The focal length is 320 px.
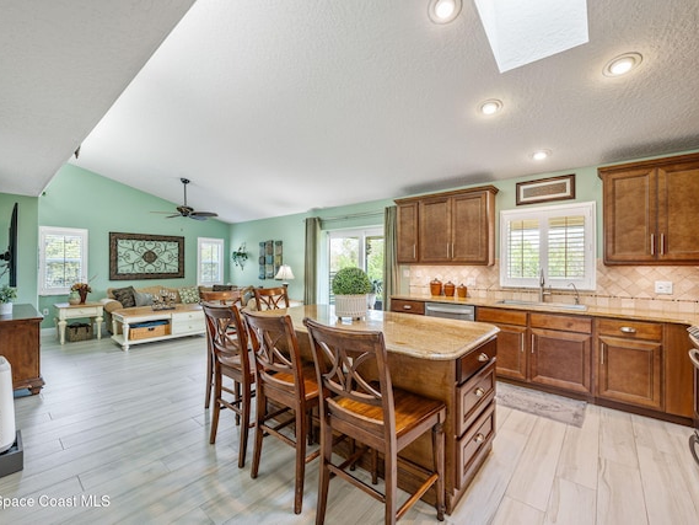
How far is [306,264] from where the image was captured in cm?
648

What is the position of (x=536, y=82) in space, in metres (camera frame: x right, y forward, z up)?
(1.45, 2.55, 1.41)

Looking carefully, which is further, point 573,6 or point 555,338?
point 555,338

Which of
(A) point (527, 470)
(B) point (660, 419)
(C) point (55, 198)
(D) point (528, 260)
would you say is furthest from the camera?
(C) point (55, 198)

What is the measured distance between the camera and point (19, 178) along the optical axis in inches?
141

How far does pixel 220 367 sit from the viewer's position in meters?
2.42

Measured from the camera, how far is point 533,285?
395cm

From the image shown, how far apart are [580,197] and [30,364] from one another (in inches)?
245

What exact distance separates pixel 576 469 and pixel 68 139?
454 centimetres

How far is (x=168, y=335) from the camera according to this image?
5.43 metres

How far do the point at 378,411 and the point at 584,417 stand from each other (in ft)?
7.89

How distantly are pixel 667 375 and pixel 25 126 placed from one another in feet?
18.0

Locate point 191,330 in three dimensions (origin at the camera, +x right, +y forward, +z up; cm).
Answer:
(-295, 574, -125)

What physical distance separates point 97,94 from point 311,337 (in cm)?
201

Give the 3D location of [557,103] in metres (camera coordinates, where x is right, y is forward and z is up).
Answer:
(1.74, 2.75, 1.34)

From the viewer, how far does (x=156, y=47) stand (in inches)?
62.4

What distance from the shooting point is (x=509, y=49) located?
243cm

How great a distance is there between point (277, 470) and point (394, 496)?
1.00m

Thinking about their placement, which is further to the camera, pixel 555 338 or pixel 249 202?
pixel 249 202

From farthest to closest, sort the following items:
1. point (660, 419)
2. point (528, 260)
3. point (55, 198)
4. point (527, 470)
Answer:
point (55, 198), point (528, 260), point (660, 419), point (527, 470)

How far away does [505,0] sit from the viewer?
2.39 m

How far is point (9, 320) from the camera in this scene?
2.97 metres

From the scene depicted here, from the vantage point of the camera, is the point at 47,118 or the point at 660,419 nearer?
the point at 47,118
